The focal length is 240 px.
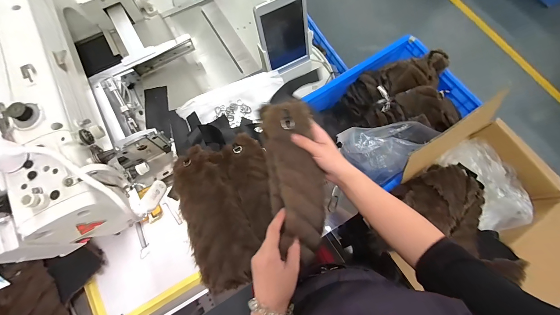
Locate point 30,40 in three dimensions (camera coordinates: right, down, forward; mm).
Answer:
(-407, -191, 399)

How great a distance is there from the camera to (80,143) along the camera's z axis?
0.356m

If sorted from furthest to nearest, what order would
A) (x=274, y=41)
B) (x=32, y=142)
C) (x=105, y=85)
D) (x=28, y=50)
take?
(x=274, y=41) → (x=105, y=85) → (x=28, y=50) → (x=32, y=142)

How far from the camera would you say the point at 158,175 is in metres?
0.552

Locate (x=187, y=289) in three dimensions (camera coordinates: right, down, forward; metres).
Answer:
(-0.212, 0.304, 0.562)

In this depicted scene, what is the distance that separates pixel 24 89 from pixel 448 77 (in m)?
1.007

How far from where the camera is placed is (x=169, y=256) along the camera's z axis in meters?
0.555

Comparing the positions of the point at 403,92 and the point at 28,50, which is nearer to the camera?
the point at 28,50

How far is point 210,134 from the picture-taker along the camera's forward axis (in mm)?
553

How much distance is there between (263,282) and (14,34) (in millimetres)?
558

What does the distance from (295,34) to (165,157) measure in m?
0.788

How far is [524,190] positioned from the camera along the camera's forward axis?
2.335 feet

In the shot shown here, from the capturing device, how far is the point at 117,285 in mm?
515

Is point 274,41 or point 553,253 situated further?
point 274,41

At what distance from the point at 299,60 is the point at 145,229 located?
24.85 inches

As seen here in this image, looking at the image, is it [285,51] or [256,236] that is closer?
[256,236]

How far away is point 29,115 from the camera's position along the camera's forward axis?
0.346 meters

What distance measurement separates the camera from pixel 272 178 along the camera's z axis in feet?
1.264

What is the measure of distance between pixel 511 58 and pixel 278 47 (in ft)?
6.253

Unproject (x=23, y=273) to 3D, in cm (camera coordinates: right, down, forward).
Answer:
(-48.8, 21.9, 46.4)

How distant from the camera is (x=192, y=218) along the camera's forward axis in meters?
0.461

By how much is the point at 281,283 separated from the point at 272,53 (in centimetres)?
96.1

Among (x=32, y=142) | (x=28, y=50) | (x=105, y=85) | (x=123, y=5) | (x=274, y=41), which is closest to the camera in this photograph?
(x=32, y=142)
